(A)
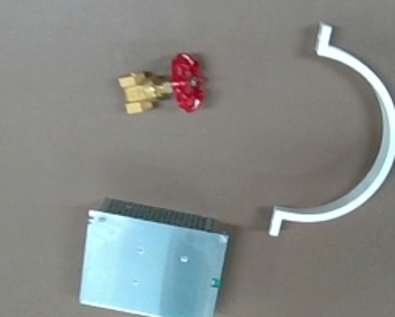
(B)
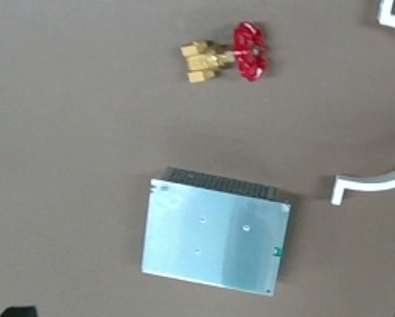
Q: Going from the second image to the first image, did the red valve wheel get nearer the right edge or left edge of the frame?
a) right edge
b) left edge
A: b
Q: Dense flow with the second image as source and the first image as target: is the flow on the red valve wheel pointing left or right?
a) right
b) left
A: b
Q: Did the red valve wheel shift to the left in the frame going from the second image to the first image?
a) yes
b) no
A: a
